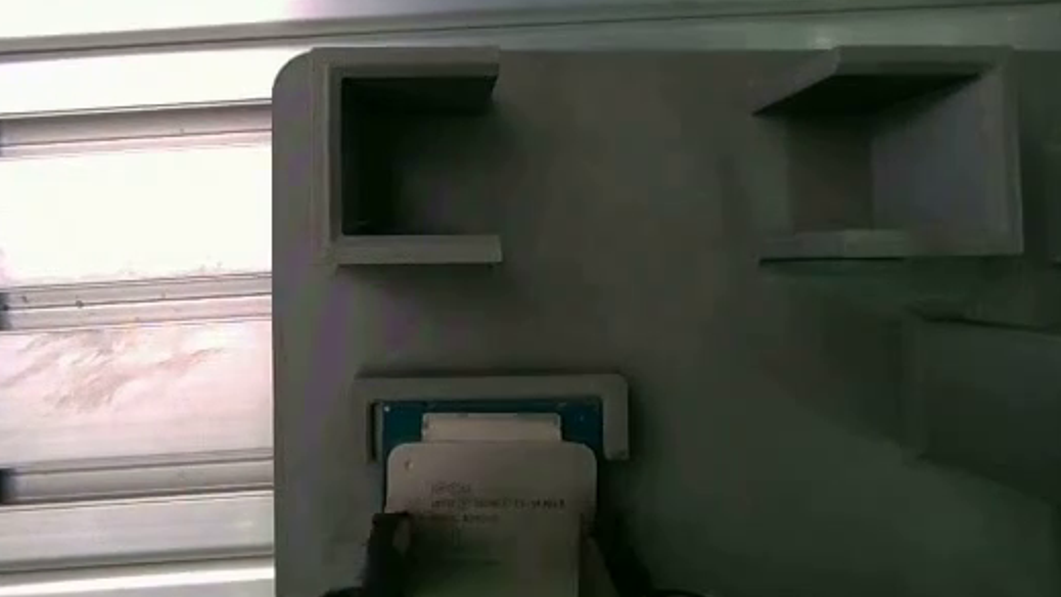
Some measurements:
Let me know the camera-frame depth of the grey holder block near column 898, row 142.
It's 6.7 inches away.

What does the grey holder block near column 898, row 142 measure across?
Something like 1.9 inches.

